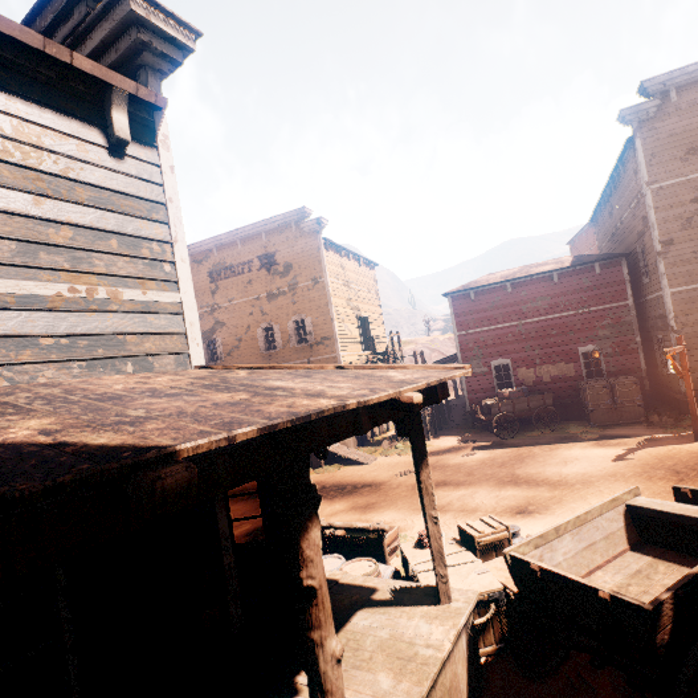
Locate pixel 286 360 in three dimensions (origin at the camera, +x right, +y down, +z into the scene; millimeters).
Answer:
(-3353, 666, 23329)

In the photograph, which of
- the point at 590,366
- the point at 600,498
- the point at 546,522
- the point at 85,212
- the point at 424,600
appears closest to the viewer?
the point at 85,212

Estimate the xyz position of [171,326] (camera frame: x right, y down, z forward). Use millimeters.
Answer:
(-1853, -233, 4558)

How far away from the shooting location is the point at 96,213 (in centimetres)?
413

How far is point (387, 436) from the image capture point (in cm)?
2413

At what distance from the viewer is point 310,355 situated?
74.5 ft

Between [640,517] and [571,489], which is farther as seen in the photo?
[571,489]

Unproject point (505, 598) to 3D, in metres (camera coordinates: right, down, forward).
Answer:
(2.23, 3.54, 5.87)

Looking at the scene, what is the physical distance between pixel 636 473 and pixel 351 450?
11059 millimetres

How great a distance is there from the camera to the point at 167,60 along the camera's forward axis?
4908 mm

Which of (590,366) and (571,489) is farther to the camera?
(590,366)

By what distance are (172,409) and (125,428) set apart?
1.46 feet

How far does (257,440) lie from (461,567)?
502 cm

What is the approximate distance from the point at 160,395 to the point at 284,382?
112cm

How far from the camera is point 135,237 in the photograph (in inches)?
174

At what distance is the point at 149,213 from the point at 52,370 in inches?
74.3

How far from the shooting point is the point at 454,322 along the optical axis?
21.5 m

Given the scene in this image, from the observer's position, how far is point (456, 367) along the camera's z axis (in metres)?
5.20

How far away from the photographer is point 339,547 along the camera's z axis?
9.16 m

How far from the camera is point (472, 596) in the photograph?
16.6ft

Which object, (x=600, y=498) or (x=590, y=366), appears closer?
(x=600, y=498)

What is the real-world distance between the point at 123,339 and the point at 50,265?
832 mm

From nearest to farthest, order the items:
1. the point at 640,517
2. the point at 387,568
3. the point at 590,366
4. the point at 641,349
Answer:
the point at 640,517
the point at 387,568
the point at 641,349
the point at 590,366
